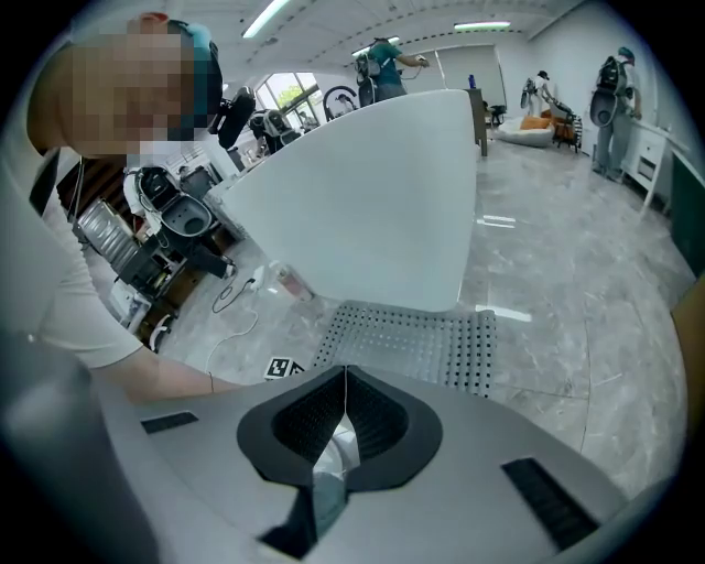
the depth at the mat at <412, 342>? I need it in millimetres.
Approx. 470 millimetres.

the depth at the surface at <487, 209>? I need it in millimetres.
Approx. 710 millimetres.

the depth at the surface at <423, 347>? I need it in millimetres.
Approx. 448 millimetres.

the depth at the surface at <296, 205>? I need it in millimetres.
Approx. 376 millimetres.

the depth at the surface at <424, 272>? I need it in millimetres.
Approx. 379 millimetres.

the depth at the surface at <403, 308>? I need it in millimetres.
Approx. 543 millimetres.

